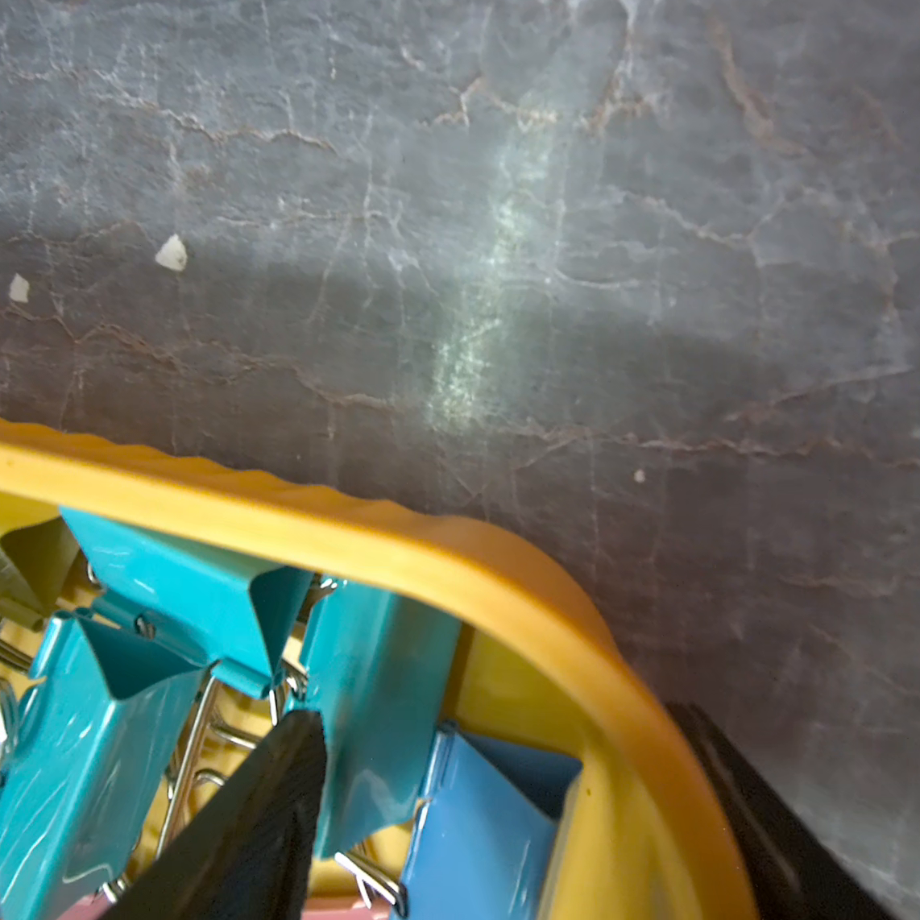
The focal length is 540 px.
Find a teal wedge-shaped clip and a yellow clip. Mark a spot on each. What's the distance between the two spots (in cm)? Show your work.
Teal wedge-shaped clip: pixel (55, 826), depth ≈ 10.7 cm
Yellow clip: pixel (7, 537), depth ≈ 12.4 cm
Offset across the image ≈ 5.6 cm
Depth offset = 12.4 - 10.7 = 1.7 cm
Total distance = √(offset across the image² + depth offset²) = √(5.6² + 1.7²) = 5.9 cm
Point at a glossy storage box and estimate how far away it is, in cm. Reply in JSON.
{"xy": [603, 722], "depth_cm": 6.3}
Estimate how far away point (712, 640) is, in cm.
12.3
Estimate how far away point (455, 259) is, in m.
0.130
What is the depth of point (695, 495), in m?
0.122
